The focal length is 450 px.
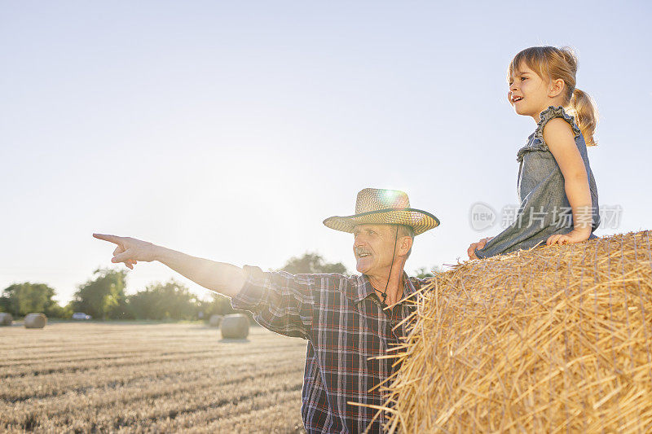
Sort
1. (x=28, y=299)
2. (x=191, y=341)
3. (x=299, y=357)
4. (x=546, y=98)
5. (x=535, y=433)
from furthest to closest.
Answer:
(x=28, y=299), (x=191, y=341), (x=299, y=357), (x=546, y=98), (x=535, y=433)

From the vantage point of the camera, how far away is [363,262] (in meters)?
3.34

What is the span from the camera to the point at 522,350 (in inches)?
68.8

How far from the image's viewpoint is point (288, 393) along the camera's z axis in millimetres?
8953

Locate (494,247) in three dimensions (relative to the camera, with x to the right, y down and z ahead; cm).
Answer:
(101, 19, 272)

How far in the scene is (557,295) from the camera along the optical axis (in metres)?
1.85

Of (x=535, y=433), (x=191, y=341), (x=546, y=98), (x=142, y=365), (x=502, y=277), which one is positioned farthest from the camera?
(x=191, y=341)

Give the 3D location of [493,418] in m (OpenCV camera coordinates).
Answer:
(0.61, 0.74, 1.66)

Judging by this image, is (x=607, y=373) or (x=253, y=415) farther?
(x=253, y=415)

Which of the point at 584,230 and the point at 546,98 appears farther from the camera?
the point at 546,98

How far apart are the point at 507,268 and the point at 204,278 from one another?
177 cm

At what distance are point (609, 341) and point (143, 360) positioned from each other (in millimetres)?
14258

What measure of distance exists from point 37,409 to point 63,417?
705 mm

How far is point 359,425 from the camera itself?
2791mm

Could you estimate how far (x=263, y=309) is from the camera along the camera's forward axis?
3.01 meters

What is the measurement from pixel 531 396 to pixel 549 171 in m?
1.42

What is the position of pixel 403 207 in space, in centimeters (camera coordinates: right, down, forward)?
(60, -8, 351)

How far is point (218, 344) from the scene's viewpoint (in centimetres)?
2128

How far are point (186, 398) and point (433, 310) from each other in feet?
24.3

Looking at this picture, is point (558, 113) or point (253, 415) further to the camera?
point (253, 415)

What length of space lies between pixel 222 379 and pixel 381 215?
27.7 feet

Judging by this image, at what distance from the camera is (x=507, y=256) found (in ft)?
7.75

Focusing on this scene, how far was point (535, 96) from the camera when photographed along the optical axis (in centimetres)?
279
